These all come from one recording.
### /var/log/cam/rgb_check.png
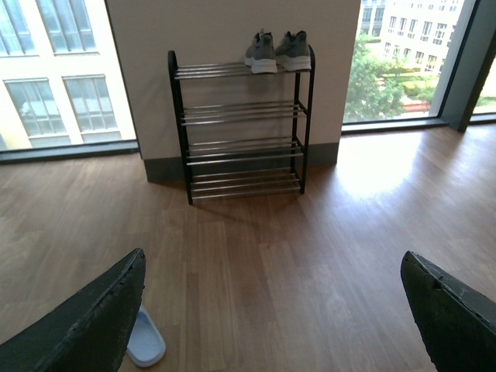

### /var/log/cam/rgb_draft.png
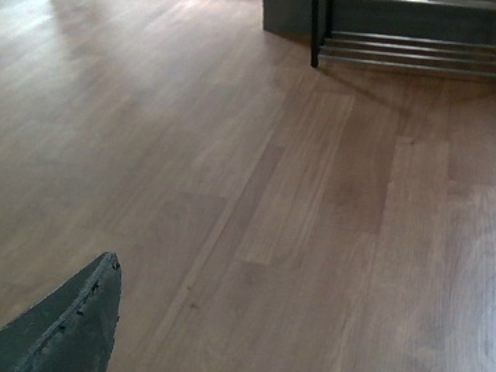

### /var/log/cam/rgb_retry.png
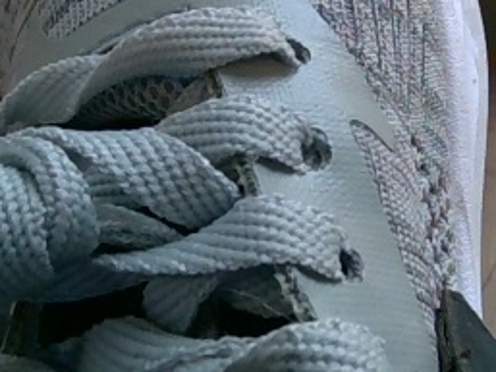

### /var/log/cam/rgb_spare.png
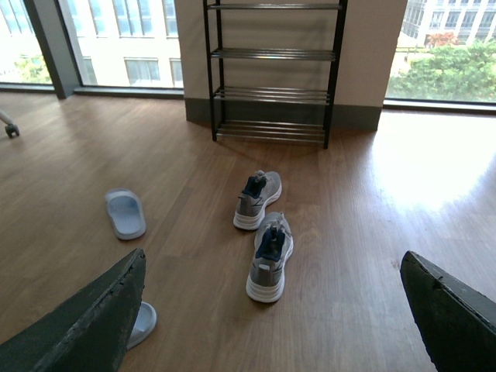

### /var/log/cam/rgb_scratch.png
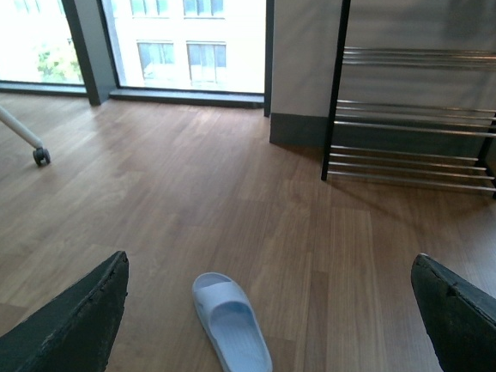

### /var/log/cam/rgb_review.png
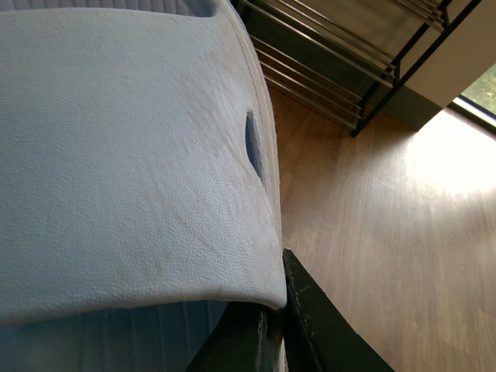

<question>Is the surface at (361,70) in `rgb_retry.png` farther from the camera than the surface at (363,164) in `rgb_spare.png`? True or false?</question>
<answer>false</answer>
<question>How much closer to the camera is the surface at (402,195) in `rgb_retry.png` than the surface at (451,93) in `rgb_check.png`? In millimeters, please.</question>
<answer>1505mm</answer>
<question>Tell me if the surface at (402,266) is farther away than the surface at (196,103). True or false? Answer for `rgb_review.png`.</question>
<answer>true</answer>
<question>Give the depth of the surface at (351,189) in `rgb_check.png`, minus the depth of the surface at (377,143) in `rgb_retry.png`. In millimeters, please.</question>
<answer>1042mm</answer>
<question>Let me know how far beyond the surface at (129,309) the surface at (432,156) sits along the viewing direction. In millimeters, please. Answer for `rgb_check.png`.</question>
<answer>1249mm</answer>
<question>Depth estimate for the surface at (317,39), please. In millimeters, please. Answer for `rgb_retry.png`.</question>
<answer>96mm</answer>
